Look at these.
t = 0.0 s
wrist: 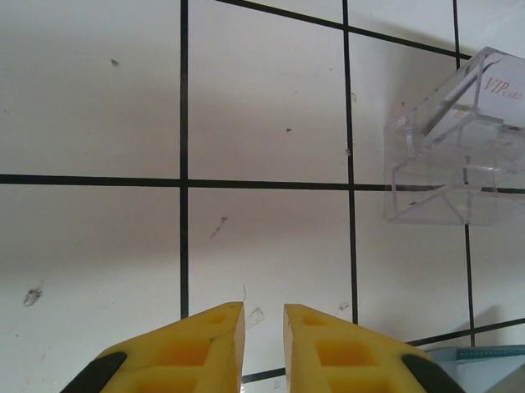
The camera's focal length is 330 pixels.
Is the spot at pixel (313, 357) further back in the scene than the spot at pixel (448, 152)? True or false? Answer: false
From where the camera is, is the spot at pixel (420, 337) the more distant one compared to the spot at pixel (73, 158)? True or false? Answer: true
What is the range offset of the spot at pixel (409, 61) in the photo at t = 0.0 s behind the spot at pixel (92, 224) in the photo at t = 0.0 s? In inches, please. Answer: The spot at pixel (409, 61) in the photo at t = 0.0 s sits deeper in the scene than the spot at pixel (92, 224) in the photo at t = 0.0 s, by 3.1 inches.
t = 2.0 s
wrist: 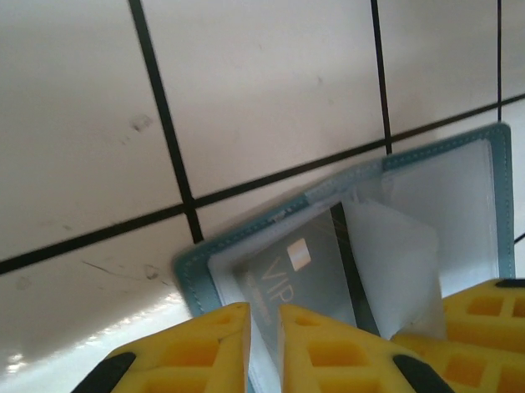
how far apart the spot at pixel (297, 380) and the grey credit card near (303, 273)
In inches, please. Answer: Measured in 3D, the distance from the spot at pixel (297, 380) to the grey credit card near (303, 273) is 3.2 inches.
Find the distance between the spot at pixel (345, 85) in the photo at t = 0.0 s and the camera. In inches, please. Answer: The range from the camera to the spot at pixel (345, 85) in the photo at t = 0.0 s is 8.0 inches.
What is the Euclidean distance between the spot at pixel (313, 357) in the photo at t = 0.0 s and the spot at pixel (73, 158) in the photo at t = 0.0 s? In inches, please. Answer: distance from the spot at pixel (313, 357) in the photo at t = 0.0 s to the spot at pixel (73, 158) in the photo at t = 0.0 s is roughly 5.2 inches
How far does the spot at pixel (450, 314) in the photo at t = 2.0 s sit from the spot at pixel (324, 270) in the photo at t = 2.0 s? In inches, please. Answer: The segment joining the spot at pixel (324, 270) in the photo at t = 2.0 s and the spot at pixel (450, 314) in the photo at t = 2.0 s has a length of 1.9 inches.
